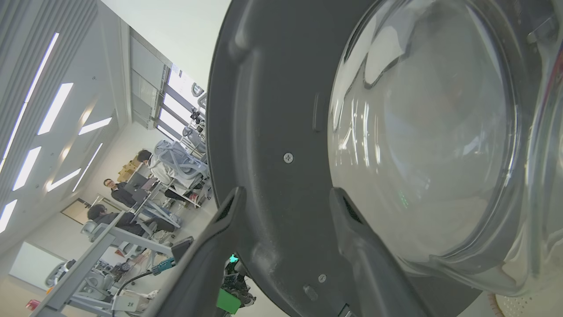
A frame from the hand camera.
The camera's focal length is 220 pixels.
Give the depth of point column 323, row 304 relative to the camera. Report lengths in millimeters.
Its depth is about 189 mm.
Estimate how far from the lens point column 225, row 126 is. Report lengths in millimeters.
Close to 156 mm.
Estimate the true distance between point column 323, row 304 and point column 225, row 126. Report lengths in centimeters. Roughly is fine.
18 cm
